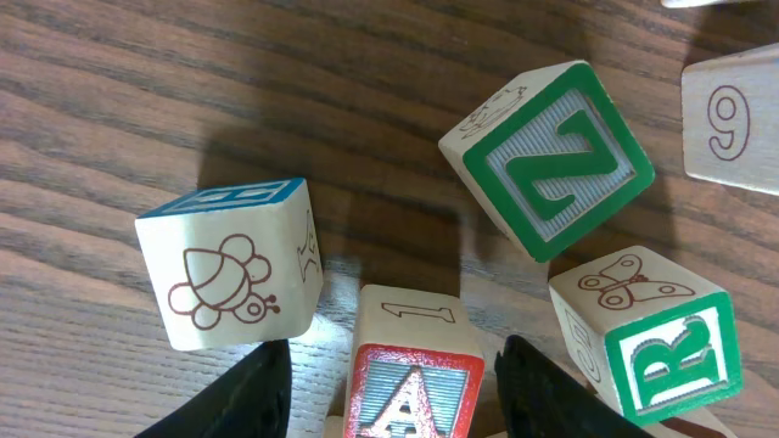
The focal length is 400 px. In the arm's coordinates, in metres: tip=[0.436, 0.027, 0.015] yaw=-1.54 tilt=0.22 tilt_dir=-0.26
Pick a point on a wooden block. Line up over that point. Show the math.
Wooden block: at (418, 363)
Spot straight below the gripper: (388, 359)
Offset right in the picture ≈ 0.006 m
Offset up in the picture ≈ 0.004 m
Picture right, in the arm's axes = (cos(yaw), sin(yaw)) = (cos(-1.54), sin(-1.54)) = (0.031, -1.000)
Picture up, in the arm's axes = (-sin(yaw), cos(yaw)) = (1.000, 0.031)
Move = offset right × picture right + offset up × picture up = 0.006 × (0.031, -1.000) + 0.004 × (1.000, 0.031) = (0.004, -0.006) m
Target = tip + move = (0.436, 0.027) + (0.004, -0.006) = (0.440, 0.021) m
Distance to move = √(0.004² + (-0.006)²) = 0.007 m
Lined up to begin with (within 0.02 m)? 0.007 < 0.02, so yes
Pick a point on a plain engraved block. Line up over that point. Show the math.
Plain engraved block: at (728, 84)
Spot straight below the gripper: (388, 359)
Offset right in the picture ≈ 0.077 m
Offset up in the picture ≈ 0.066 m
Picture right, in the arm's axes = (cos(yaw), sin(yaw)) = (cos(-1.54), sin(-1.54)) = (0.031, -1.000)
Picture up, in the arm's axes = (-sin(yaw), cos(yaw)) = (1.000, 0.031)
Move = offset right × picture right + offset up × picture up = 0.077 × (0.031, -1.000) + 0.066 × (1.000, 0.031) = (0.068, -0.075) m
Target = tip + move = (0.436, 0.027) + (0.068, -0.075) = (0.504, -0.048) m
Distance to move = √(0.068² + (-0.075)²) = 0.101 m
Lined up to begin with (within 0.02 m)? 0.101 ≥ 0.02, so no
